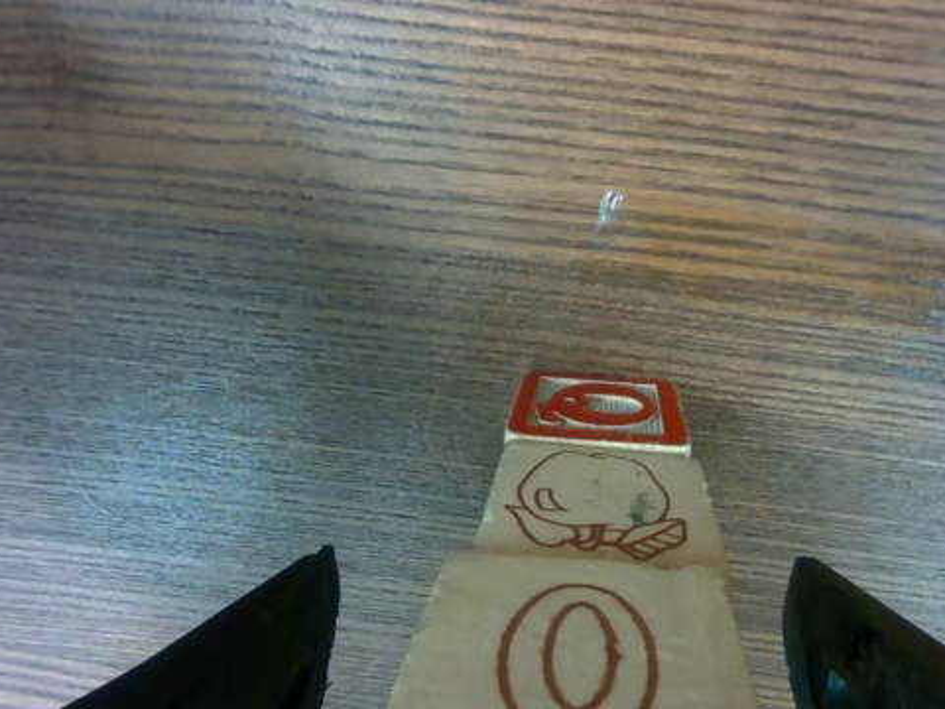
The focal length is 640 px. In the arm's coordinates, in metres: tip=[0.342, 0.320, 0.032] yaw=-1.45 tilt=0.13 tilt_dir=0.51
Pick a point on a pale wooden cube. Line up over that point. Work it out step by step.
Pale wooden cube: pixel (552, 633)
Where the gripper would land: (571, 458)
Gap right in the picture ~ 0.002 m
Gap up in the picture ~ 0.021 m (as if seen from straight overhead; perspective puts the point's pixel below the landing spot)
Picture right, in the arm's axes = (cos(yaw), sin(yaw)) = (cos(-1.45), sin(-1.45)) = (0.121, -0.993)
Picture up, in the arm's axes = (-sin(yaw), cos(yaw)) = (0.993, 0.121)
Move = gap right * picture right + gap up * picture up = 0.002 * (0.121, -0.993) + 0.021 * (0.993, 0.121) = (0.021, 0.001) m
New position = tip + move = (0.342, 0.320) + (0.021, 0.001) = (0.363, 0.321) m
Length of the move = sqrt(0.021**2 + 0.001**2) = 0.021 m
Already lined up (within 0.02 m)? 0.021 >= 0.02, so no
